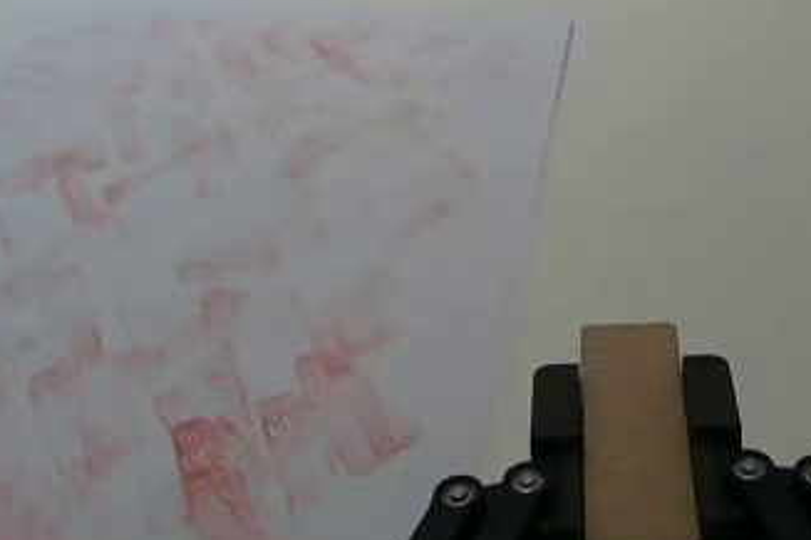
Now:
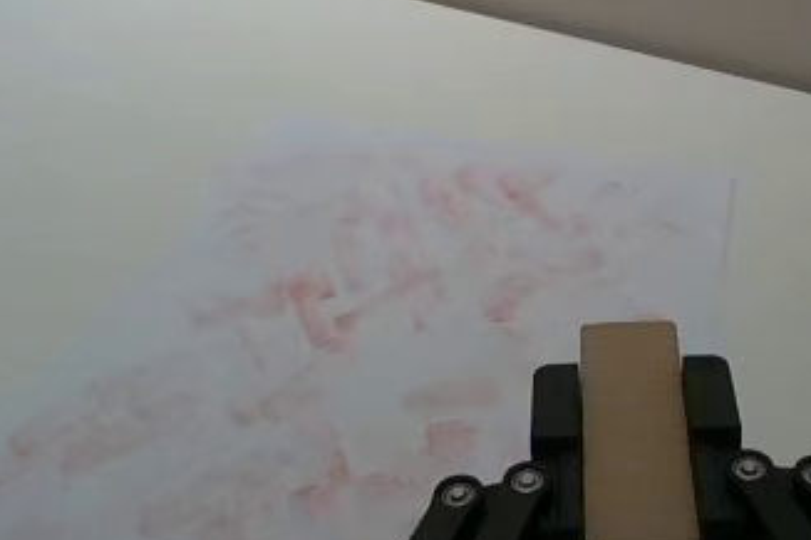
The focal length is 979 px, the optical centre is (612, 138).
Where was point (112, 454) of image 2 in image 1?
out of view
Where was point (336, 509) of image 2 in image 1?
[83, 389]
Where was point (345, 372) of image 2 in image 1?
[111, 245]
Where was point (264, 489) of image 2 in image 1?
out of view
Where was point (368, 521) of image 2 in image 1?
[121, 399]
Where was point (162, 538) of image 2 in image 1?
out of view
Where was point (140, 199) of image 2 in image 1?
out of view
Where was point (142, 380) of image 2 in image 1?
out of view
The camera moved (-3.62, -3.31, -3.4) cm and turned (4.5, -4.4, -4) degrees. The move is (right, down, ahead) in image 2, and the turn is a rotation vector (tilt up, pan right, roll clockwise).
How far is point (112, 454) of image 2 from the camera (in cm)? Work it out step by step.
In image 1: out of view, so can't triangulate
Depth by eye ≈ 28.0 cm
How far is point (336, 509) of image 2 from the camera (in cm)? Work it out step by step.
In image 1: (83, 389)
Lens distortion: small
With the camera's turn undone = (83, 389) rotated by (-4.5, 4.4, 4) degrees = (148, 427)
Disparity in x = 148 − 336 = -188 px
Pixels from centre = 148 − 612 = -464 px
Depth = (focal length × move right − pixels from centre × move ahead) / disparity = (979 × (-3.62) − (-464) × (-3.4)) / (-188) = (-3543.98 − 1577.6) / (-188) = -5121.58 / (-188) = 27.2 cm
